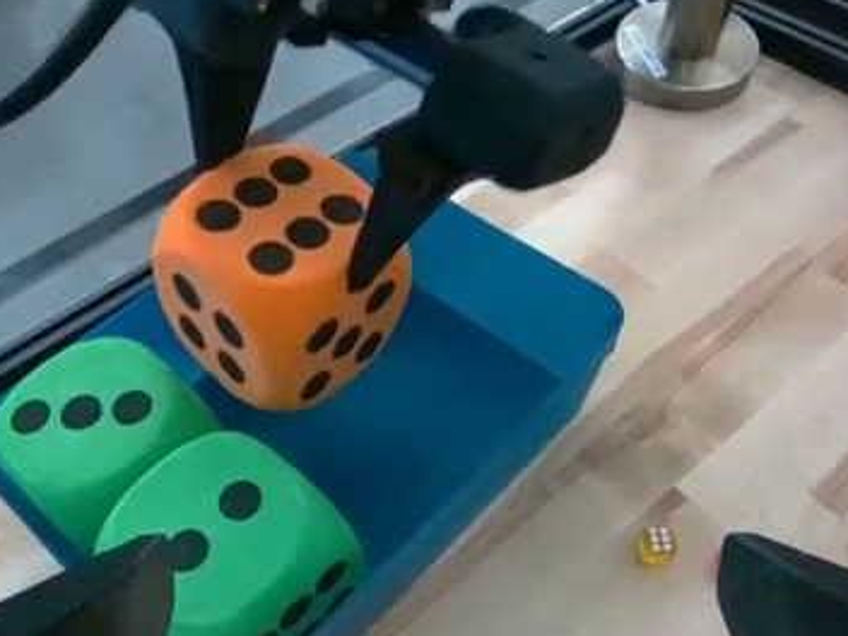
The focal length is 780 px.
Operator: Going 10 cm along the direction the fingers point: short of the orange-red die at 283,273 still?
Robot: Yes.
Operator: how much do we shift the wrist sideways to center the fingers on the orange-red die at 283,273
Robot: 4.6 cm to the left.
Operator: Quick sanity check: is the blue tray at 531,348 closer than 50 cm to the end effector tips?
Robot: Yes.
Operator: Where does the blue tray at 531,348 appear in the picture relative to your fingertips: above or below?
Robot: Above.
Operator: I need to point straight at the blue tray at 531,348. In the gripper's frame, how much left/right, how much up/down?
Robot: 7.0 cm to the right / 4.8 cm down.
